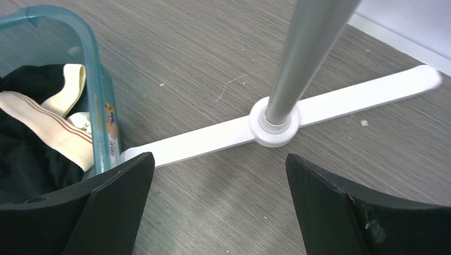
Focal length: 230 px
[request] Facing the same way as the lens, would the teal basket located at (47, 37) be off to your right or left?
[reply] left
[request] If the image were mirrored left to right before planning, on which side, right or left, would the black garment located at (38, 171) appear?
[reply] right
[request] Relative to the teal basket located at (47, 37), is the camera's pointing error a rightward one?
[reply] yes
